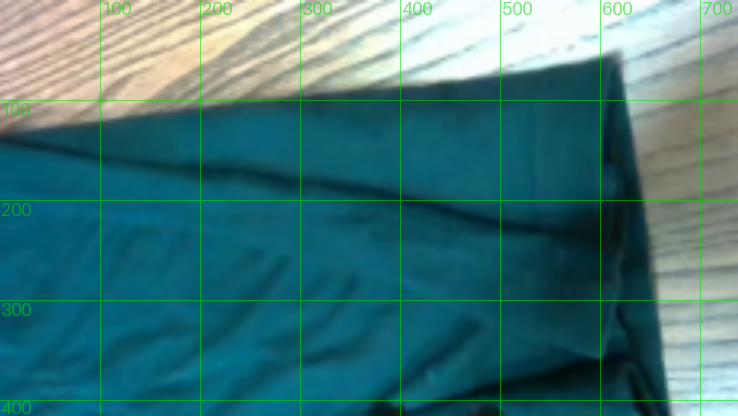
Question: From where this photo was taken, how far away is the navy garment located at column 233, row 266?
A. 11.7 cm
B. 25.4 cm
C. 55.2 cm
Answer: B. 25.4 cm

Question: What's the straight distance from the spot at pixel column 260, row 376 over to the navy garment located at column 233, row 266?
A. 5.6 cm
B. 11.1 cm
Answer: A. 5.6 cm

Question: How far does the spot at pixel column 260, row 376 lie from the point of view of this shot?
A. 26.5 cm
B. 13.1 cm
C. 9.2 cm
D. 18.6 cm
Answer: A. 26.5 cm

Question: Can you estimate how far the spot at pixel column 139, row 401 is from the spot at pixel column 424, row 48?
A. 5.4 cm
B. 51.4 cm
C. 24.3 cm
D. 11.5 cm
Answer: C. 24.3 cm

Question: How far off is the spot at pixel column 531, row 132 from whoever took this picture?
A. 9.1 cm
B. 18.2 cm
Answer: B. 18.2 cm

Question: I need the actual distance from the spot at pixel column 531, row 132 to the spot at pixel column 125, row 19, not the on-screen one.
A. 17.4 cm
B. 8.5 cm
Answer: A. 17.4 cm

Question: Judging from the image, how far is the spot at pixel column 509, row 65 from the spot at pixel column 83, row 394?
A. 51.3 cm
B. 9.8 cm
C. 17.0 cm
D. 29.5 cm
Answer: D. 29.5 cm

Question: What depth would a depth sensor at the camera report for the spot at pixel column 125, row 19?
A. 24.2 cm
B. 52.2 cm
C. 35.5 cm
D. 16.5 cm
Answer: A. 24.2 cm

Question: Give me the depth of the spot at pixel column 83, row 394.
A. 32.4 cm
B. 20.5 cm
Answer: A. 32.4 cm

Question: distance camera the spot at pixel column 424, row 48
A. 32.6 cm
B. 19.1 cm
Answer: B. 19.1 cm

